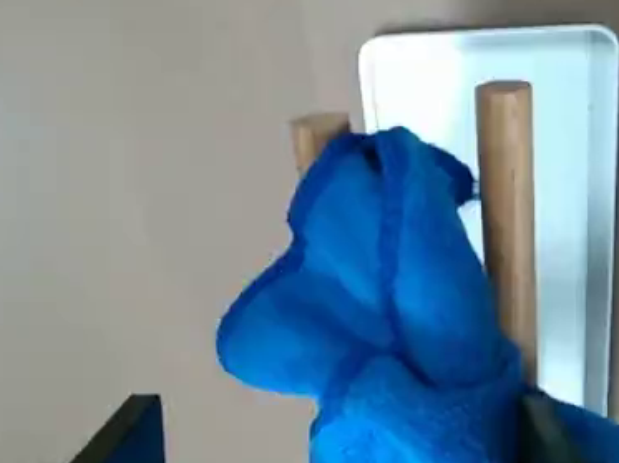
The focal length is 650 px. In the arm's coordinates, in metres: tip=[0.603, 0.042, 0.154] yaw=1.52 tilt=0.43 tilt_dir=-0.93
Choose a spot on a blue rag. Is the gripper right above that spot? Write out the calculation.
Blue rag: at (369, 321)
Spot straight below the gripper: (343, 410)
Offset right in the picture ≈ 0.008 m
Offset up in the picture ≈ 0.030 m
Picture right, in the arm's axes = (cos(yaw), sin(yaw)) = (cos(1.52), sin(1.52)) = (0.051, 0.999)
Picture up, in the arm's axes = (-sin(yaw), cos(yaw)) = (-0.999, 0.051)
Move = offset right × picture right + offset up × picture up = 0.008 × (0.051, 0.999) + 0.030 × (-0.999, 0.051) = (-0.030, 0.010) m
New position = tip + move = (0.603, 0.042) + (-0.030, 0.010) = (0.573, 0.052) m
Distance to move = √((-0.030)² + 0.010²) = 0.032 m
Lined up (within 0.02 m)? 0.032 ≥ 0.02, so no
